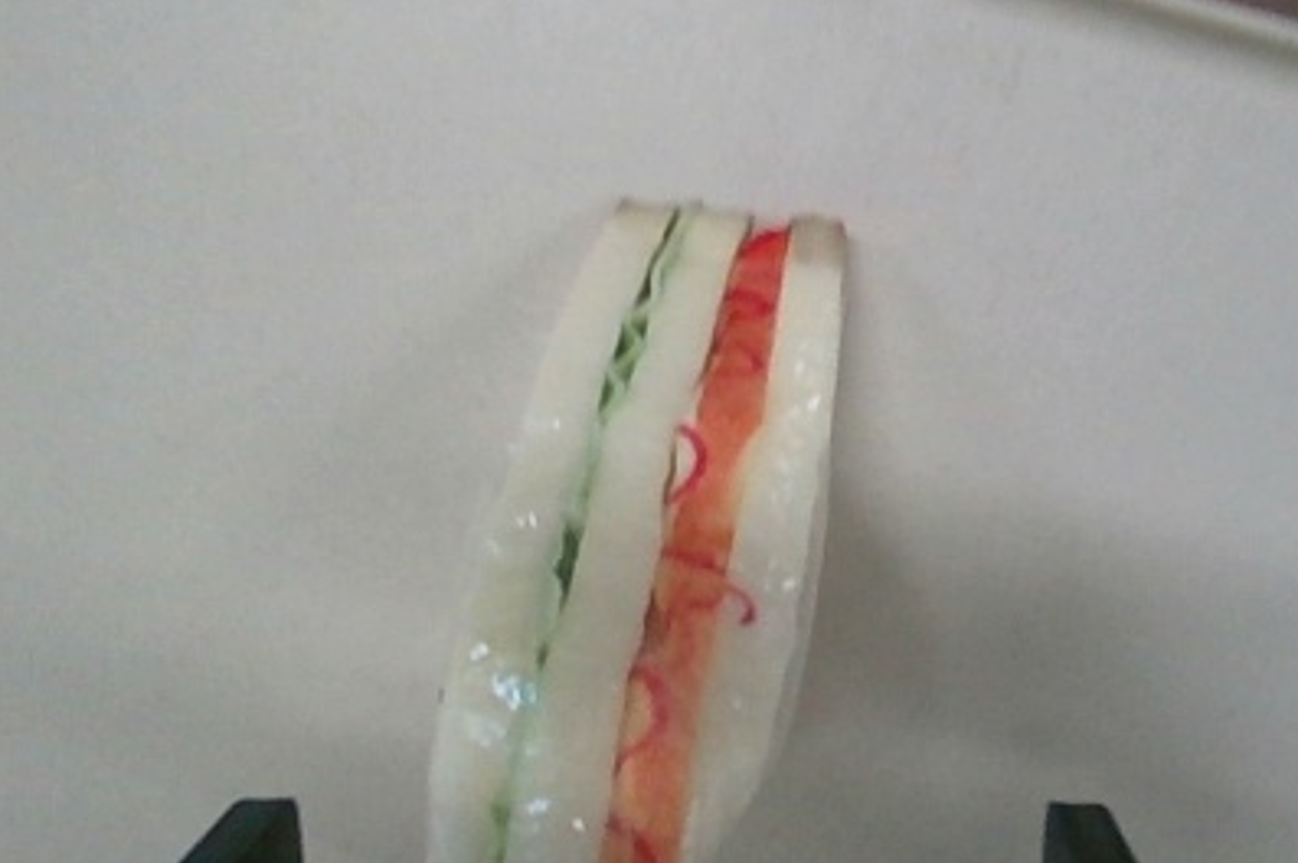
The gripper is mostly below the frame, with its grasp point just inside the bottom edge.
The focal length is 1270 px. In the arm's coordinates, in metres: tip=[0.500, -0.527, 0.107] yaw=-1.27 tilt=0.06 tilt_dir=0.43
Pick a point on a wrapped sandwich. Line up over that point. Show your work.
Wrapped sandwich: pixel (655, 593)
Going straight down, the gripper lands at: (695, 753)
Gap right in the image: about -0.006 m
Gap up in the image: about 0.023 m
Image right, in the arm's axes = (cos(yaw), sin(yaw)) = (cos(-1.27), sin(-1.27)) = (0.296, -0.955)
Image up, in the arm's axes = (-sin(yaw), cos(yaw)) = (0.955, 0.296)
Move = gap right * image right + gap up * image up = -0.006 * (0.296, -0.955) + 0.023 * (0.955, 0.296) = (0.020, 0.013) m
New position = tip + move = (0.500, -0.527) + (0.020, 0.013) = (0.520, -0.514) m
Distance to move = sqrt(0.020^2 + 0.013^2) = 0.024 m
Lined up before moving (within 0.02 m)? 0.024 >= 0.02, so no
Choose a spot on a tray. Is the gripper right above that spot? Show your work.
Tray: pixel (1289, 367)
Going straight down, the gripper lands at: (695, 753)
Gap right in the image: about 0.115 m
Gap up in the image: about 0.051 m
Image right, in the arm's axes = (cos(yaw), sin(yaw)) = (cos(-1.27), sin(-1.27)) = (0.296, -0.955)
Image up, in the arm's axes = (-sin(yaw), cos(yaw)) = (0.955, 0.296)
Move = gap right * image right + gap up * image up = 0.115 * (0.296, -0.955) + 0.051 * (0.955, 0.296) = (0.083, -0.095) m
New position = tip + move = (0.500, -0.527) + (0.083, -0.095) = (0.583, -0.622) m
Distance to move = sqrt(0.083^2 + (-0.095)^2) = 0.126 m
Lined up (within 0.02 m)? 0.126 >= 0.02, so no
